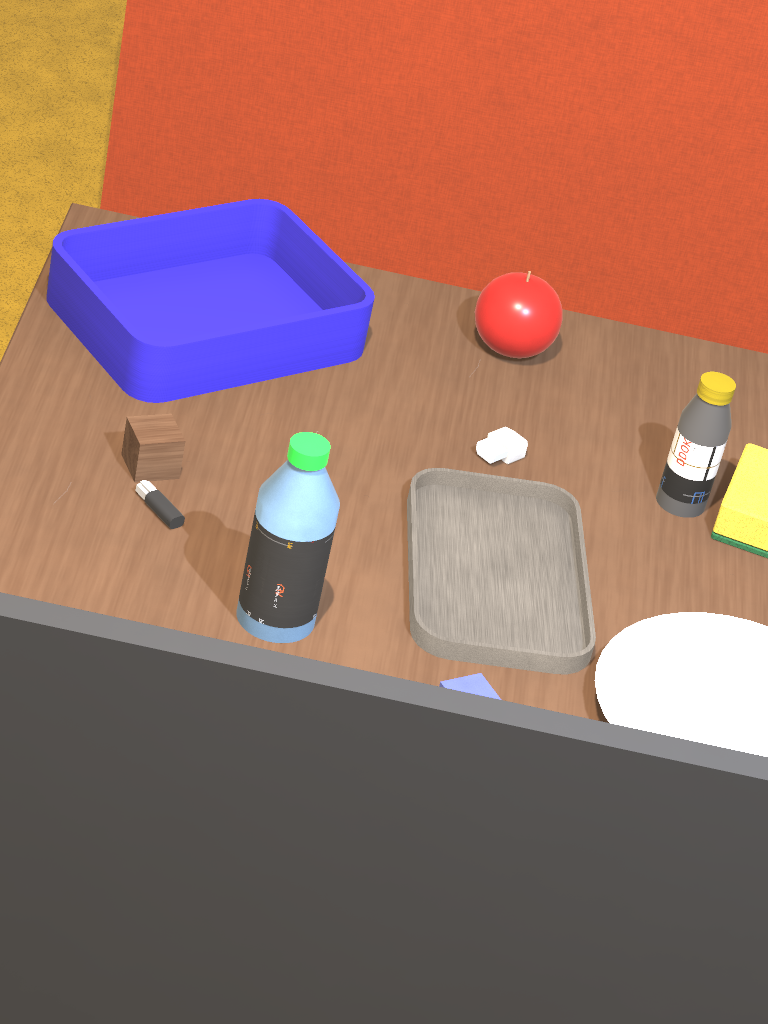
the bottle at (697, 447) depth from viewpoint (feet) = 6.8
the bin at (208, 299) range from camera (feet) = 7.4
the spot at (756, 701) distance to camera (feet) = 6.3
the spot at (561, 559)/the spot at (735, 979) closer to camera = spot at (735, 979)
estimated 3D distance, the cube at (153, 447) to the spot at (756, 701) (feet) = 1.7
